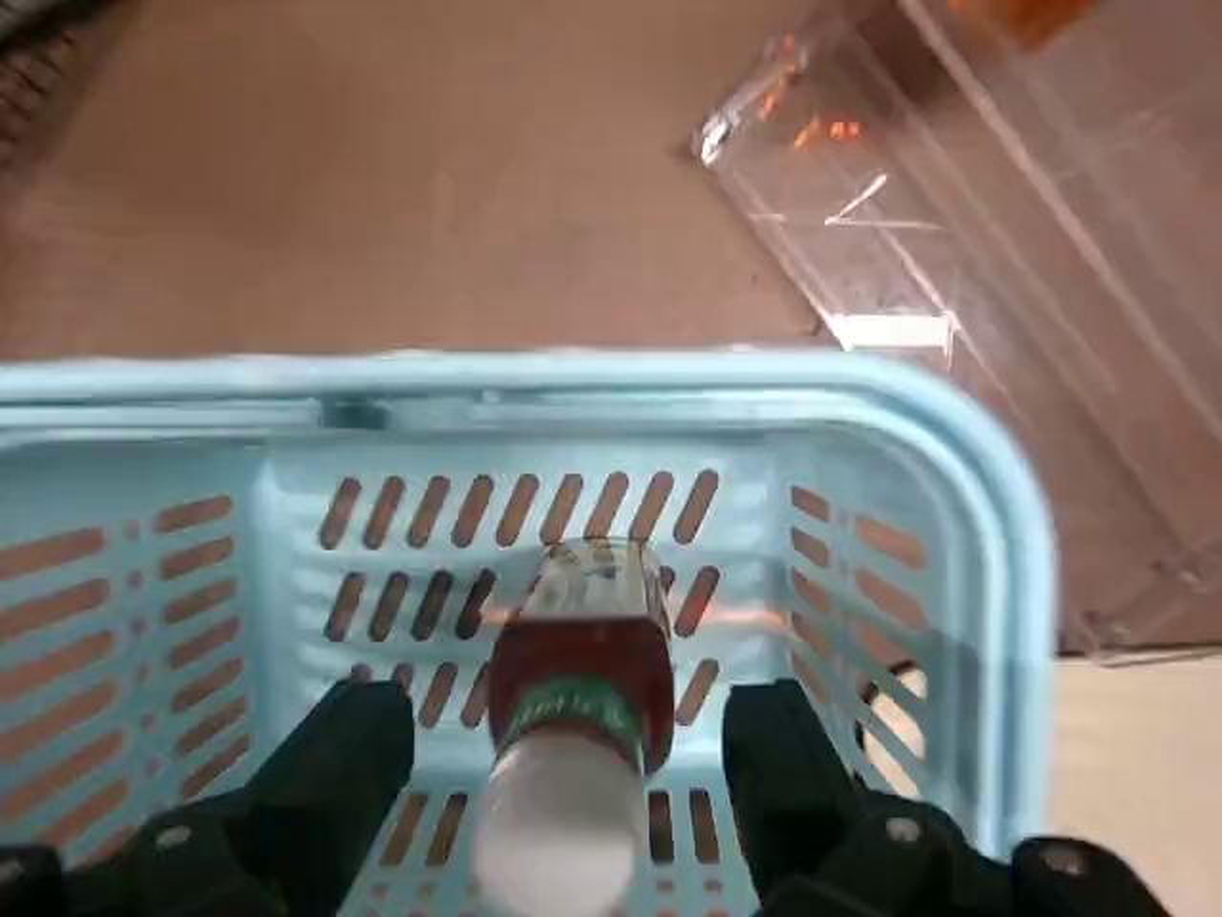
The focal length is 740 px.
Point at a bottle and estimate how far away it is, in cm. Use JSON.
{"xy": [579, 669], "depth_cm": 22.2}
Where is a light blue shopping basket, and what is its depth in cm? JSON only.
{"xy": [231, 533], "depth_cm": 34.0}
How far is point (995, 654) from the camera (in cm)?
18.8
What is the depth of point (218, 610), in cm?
33.2
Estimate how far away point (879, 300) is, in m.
0.35
